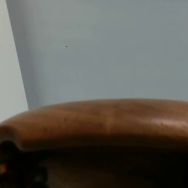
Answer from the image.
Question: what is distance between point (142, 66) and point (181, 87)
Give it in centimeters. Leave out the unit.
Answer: 6.5

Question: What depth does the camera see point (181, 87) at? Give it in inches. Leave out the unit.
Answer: 19.2

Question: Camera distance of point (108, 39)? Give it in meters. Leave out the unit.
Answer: 0.497

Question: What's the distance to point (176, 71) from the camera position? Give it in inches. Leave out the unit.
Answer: 18.8

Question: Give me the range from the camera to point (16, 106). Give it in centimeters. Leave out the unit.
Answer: 56.3

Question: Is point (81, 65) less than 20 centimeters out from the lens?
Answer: No

